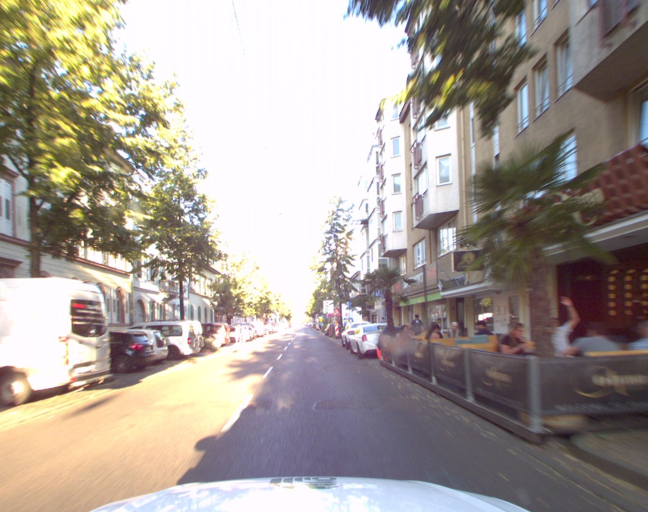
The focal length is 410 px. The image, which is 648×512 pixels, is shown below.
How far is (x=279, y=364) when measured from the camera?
14957 millimetres

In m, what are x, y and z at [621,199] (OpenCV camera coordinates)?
(5.64, -1.00, 8.53)

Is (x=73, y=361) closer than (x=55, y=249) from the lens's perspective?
Yes

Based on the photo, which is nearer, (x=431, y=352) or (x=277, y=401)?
(x=277, y=401)

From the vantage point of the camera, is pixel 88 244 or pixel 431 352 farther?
pixel 88 244

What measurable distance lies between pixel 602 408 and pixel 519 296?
10.2m

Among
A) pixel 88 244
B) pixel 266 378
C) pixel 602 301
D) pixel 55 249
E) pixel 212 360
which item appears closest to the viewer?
pixel 266 378

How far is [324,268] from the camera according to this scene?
135ft

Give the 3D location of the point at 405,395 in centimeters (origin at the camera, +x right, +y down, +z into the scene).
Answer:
(169, 287, 836)

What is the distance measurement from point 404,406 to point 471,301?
13.0 meters

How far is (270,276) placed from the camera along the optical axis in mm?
53119

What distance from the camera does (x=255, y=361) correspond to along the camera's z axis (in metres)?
16.9

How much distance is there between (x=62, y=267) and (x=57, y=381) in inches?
586

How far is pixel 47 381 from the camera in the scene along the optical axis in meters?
7.69

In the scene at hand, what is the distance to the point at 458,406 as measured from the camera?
7065 mm

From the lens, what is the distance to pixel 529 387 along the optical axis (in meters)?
5.02

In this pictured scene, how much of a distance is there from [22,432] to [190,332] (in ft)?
42.9

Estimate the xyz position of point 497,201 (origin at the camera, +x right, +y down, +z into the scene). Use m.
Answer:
(2.44, -0.72, 6.20)

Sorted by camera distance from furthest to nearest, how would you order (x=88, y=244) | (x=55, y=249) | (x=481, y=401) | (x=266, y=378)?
(x=88, y=244) → (x=55, y=249) → (x=266, y=378) → (x=481, y=401)

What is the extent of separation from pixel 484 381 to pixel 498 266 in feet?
5.70

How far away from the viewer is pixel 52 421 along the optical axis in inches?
254

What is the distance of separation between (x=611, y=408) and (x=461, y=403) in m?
2.46

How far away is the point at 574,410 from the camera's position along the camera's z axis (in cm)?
502
